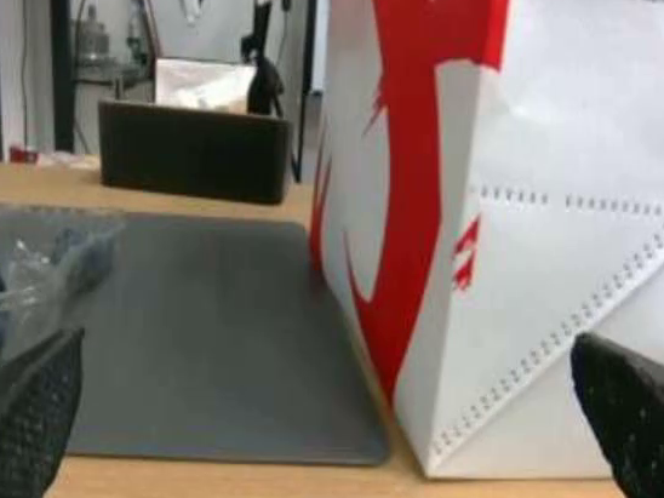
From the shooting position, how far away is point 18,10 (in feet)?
3.589

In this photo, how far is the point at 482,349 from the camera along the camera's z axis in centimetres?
23.1

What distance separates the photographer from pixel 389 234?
287 millimetres

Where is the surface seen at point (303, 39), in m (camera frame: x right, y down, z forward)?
(-0.127, -0.648, 2.508)

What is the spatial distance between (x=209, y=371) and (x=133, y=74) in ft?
6.220

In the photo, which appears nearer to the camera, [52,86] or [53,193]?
[53,193]

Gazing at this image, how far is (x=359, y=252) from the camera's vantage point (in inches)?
12.92

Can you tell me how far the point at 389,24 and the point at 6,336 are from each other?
0.235 m

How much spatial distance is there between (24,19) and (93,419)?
42.85 inches

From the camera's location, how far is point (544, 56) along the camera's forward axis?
21.6cm

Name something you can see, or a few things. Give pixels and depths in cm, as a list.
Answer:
- bag [590, 187]: 22.7 cm

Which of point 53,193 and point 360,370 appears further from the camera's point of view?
point 53,193

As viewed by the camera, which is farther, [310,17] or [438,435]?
[310,17]

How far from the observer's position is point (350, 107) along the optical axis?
333mm

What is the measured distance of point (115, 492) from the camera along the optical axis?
0.694 feet

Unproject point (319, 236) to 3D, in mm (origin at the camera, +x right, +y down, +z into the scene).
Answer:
(-11, -6, 453)

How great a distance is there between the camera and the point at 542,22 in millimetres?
214

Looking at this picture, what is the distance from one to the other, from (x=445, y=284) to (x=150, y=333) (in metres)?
0.193
